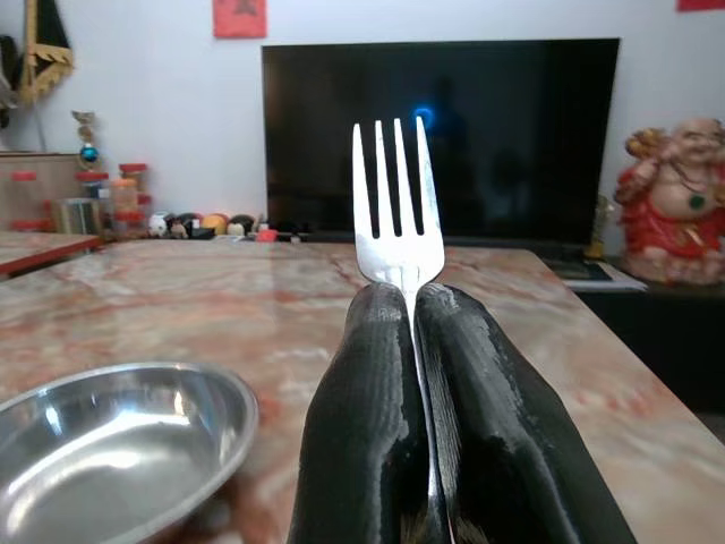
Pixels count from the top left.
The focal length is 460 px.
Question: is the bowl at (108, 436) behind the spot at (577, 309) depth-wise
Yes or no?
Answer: no

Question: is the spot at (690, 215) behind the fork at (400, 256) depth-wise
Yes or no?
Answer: yes

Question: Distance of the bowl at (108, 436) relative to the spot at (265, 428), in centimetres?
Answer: 10.4 centimetres

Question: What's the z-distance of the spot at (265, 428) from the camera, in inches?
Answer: 12.9 inches

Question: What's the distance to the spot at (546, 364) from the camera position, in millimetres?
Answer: 435 millimetres

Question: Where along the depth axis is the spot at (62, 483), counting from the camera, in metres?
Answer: 0.271 metres

